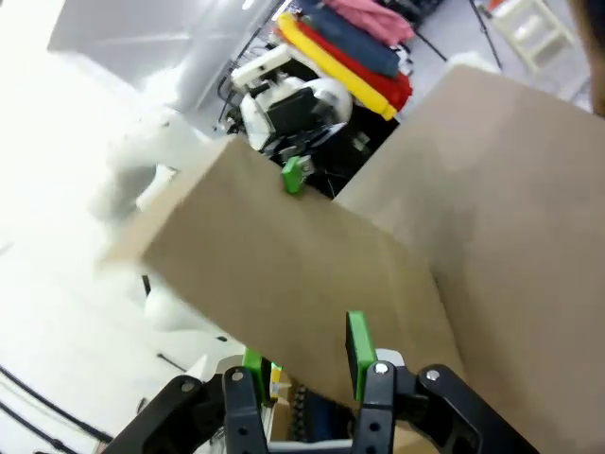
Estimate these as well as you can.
viewer distance to the spot at (369, 52) (m): 1.48
the spot at (541, 309) range from camera (m): 0.23
the spot at (91, 408)–the spot at (229, 21) distance (m): 4.89
more remote of the spot at (229, 21) and the spot at (507, 55): spot at (229, 21)
the spot at (151, 350) vs the spot at (352, 27) depth delta (m): 0.93
